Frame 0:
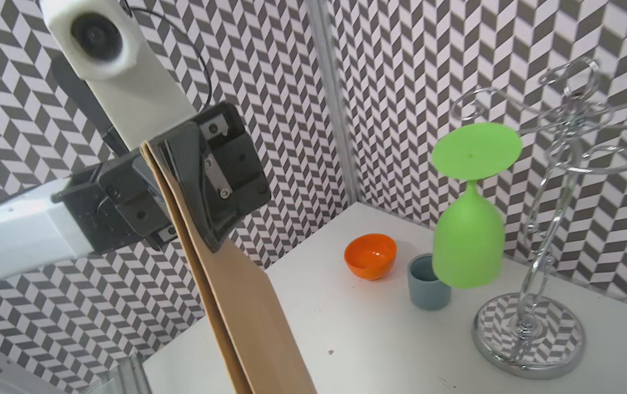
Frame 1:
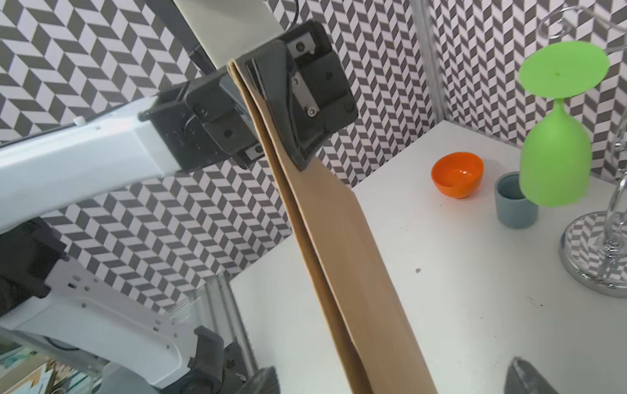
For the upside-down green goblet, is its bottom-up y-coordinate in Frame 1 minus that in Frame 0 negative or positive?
Positive
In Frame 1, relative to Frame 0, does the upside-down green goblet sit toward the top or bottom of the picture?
Top
